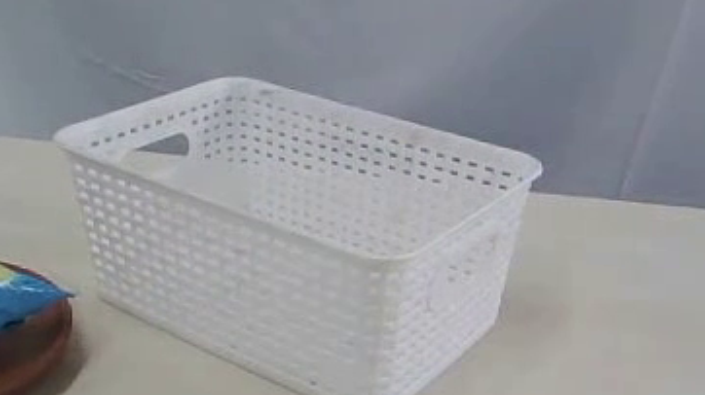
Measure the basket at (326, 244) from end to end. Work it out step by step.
Real span ~ 22.9 cm
Endpoints: (76, 184), (500, 301)
Span in pixels = sqrt((500 - 76)**2 + (301 - 184)**2) = 440 px
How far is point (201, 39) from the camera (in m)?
1.04
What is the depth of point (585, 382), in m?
0.49
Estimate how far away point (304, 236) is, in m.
0.41
